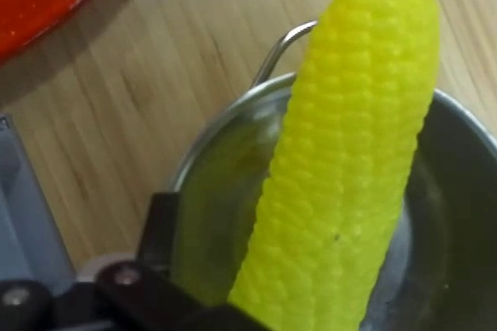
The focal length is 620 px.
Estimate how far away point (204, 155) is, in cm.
19.6
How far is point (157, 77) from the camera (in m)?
0.238
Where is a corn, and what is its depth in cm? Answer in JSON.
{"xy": [328, 208], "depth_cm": 16.6}
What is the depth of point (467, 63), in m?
0.252
